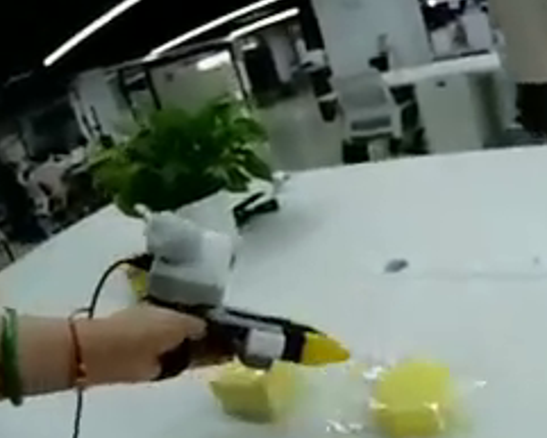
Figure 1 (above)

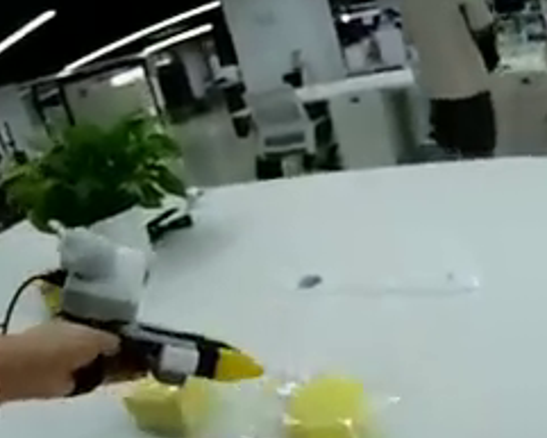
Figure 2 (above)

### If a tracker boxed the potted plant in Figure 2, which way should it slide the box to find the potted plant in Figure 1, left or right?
right

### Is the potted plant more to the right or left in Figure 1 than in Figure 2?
right

